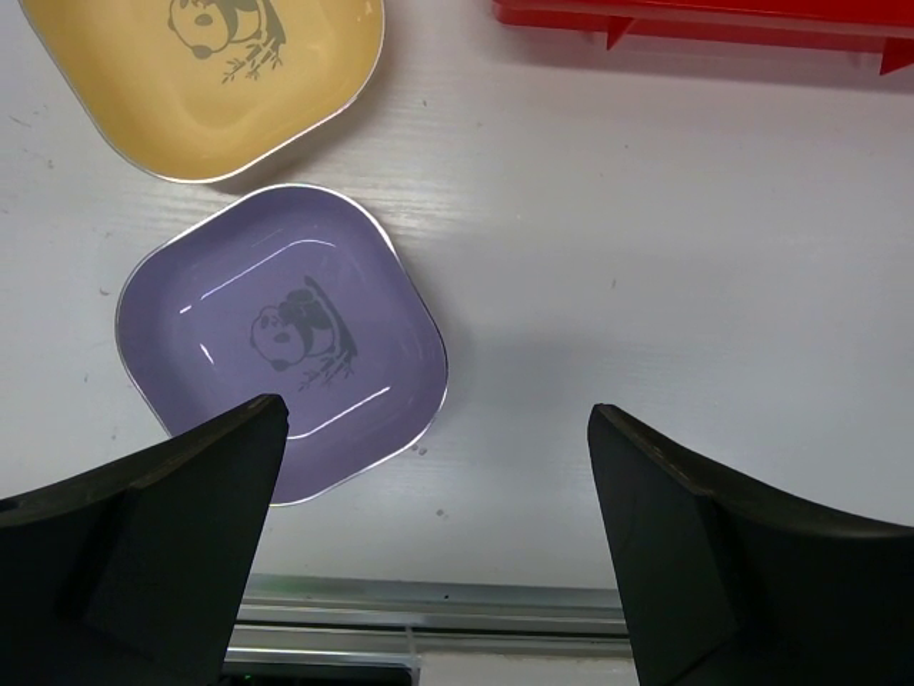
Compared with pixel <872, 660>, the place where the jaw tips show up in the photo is higher.
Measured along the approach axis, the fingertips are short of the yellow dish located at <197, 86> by 19.6 cm.
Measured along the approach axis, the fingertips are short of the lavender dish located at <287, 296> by 12.9 cm.
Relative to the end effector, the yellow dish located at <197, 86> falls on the left.
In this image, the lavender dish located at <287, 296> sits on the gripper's left.
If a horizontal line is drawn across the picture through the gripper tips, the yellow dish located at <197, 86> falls above it.
